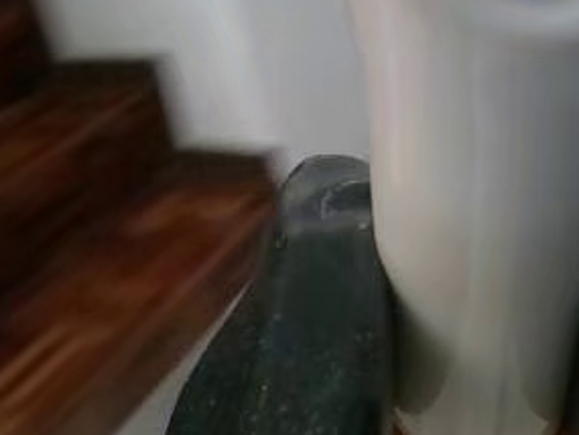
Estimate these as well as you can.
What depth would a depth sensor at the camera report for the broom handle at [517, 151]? 5.9 centimetres.
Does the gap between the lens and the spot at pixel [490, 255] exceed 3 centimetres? Yes.
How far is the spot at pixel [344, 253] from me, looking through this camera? 7.2 centimetres.
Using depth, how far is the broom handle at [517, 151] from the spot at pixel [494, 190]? 0.4 centimetres.
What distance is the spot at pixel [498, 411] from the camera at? 8.0 centimetres.
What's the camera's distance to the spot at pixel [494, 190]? 6.2 centimetres.
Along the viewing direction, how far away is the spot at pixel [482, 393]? 7.8 centimetres.
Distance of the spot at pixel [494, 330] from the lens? 7.2 centimetres.
